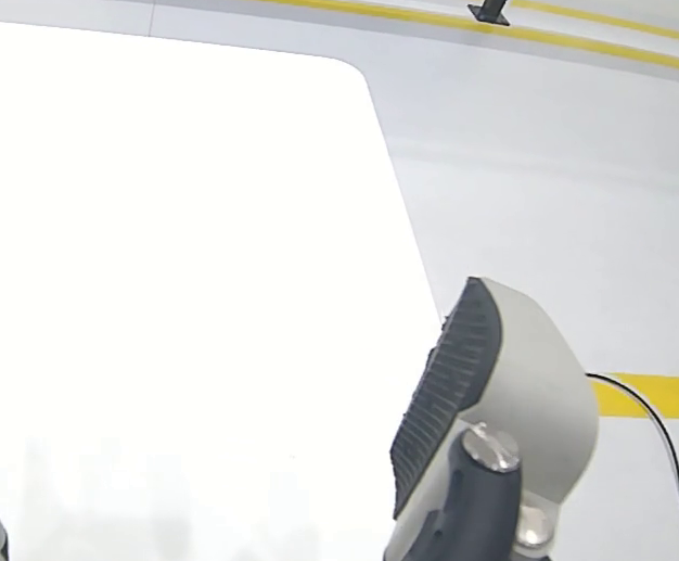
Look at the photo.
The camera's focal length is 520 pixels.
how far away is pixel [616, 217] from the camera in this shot 158.5 cm
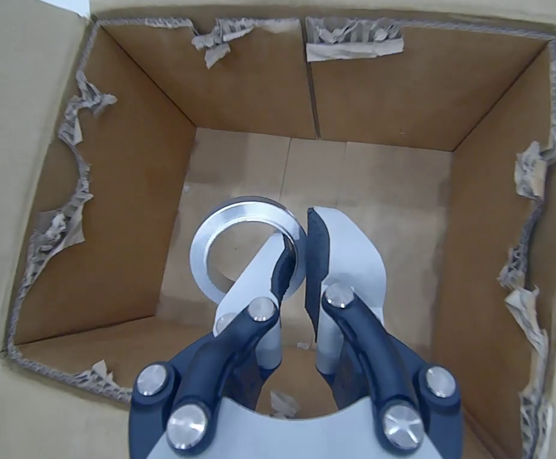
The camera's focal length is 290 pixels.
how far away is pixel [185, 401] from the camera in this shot 6.5 cm
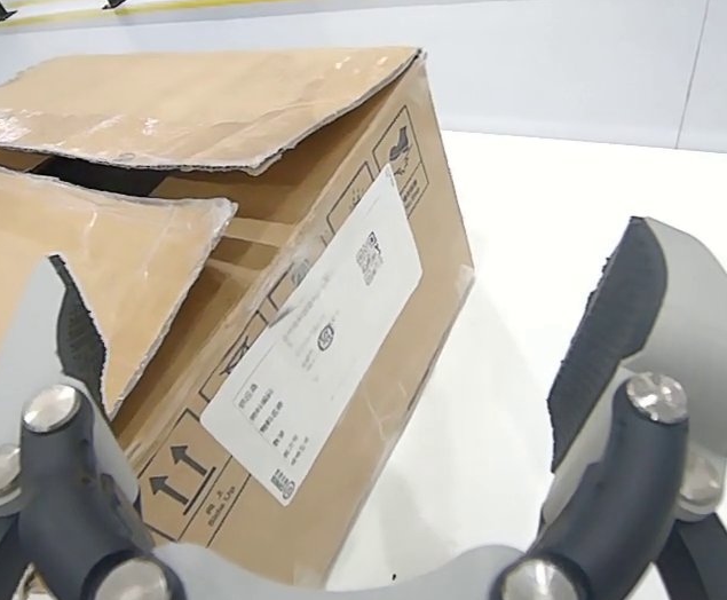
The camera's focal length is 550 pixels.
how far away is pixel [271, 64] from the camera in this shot 25.6 cm
